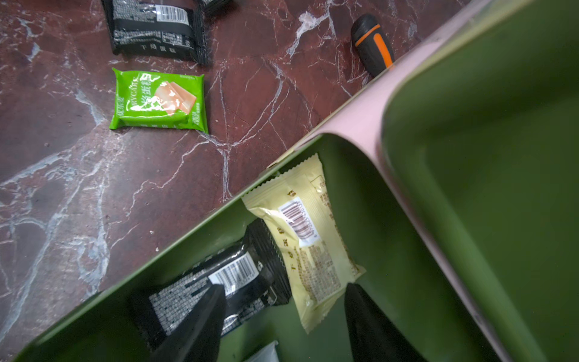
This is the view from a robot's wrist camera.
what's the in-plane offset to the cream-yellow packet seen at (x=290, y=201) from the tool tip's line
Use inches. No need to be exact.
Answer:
right by 0, up by 1
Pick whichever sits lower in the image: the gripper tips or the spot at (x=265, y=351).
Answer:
the spot at (x=265, y=351)
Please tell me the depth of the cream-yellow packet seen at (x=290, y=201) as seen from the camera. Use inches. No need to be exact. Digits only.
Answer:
5
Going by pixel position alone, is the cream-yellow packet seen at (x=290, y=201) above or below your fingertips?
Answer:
above
